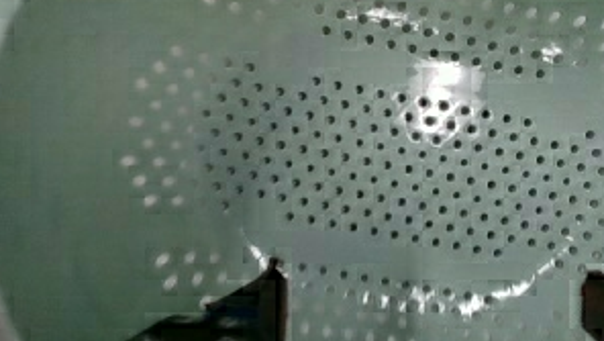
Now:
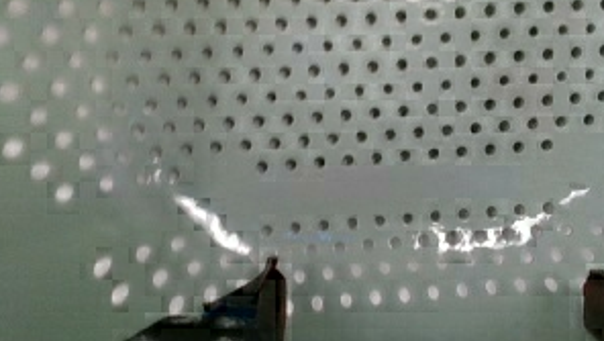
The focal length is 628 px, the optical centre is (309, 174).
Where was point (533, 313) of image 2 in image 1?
out of view
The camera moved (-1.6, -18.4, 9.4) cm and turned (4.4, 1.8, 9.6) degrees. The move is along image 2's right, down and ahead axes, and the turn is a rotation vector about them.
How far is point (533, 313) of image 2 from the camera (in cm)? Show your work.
Same point in image 1: out of view, so can't triangulate
Estimated depth ≈ 17.9 cm
